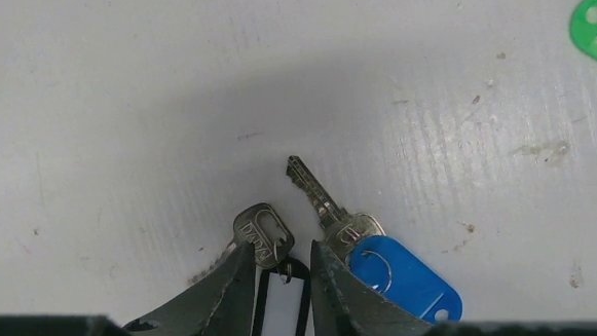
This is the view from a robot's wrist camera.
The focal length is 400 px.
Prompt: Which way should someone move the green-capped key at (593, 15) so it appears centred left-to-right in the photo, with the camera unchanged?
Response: left

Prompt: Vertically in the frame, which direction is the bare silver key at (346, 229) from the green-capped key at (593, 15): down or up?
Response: down

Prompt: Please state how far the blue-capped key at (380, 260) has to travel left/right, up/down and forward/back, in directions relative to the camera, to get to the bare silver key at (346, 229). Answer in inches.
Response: 0.5 inches to the left, then 0.4 inches up, then 0.2 inches forward

